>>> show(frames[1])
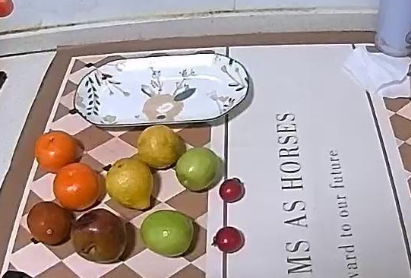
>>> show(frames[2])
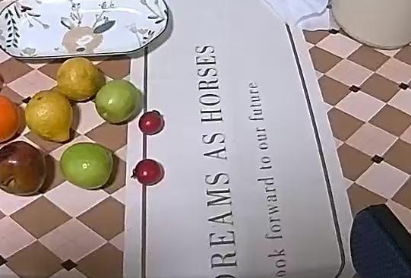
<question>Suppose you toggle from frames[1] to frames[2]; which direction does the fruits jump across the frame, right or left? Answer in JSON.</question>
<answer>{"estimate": "left"}</answer>
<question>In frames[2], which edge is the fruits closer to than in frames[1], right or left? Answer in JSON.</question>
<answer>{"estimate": "left"}</answer>
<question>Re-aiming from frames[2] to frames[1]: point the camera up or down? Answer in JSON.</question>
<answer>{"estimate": "up"}</answer>
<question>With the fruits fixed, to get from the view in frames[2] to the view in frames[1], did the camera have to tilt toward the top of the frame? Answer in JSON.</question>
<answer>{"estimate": "yes"}</answer>
